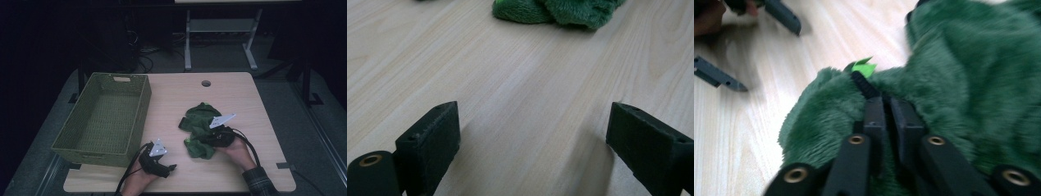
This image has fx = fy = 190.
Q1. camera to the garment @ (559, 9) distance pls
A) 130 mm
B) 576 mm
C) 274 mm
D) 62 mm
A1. A

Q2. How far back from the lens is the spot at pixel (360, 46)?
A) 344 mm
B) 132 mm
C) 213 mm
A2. B

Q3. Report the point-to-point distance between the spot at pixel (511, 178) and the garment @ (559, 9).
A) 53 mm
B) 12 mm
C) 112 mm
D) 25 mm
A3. C

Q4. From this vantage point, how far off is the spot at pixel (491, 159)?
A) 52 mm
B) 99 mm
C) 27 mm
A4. B

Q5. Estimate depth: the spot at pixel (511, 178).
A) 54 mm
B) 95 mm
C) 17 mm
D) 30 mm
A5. B

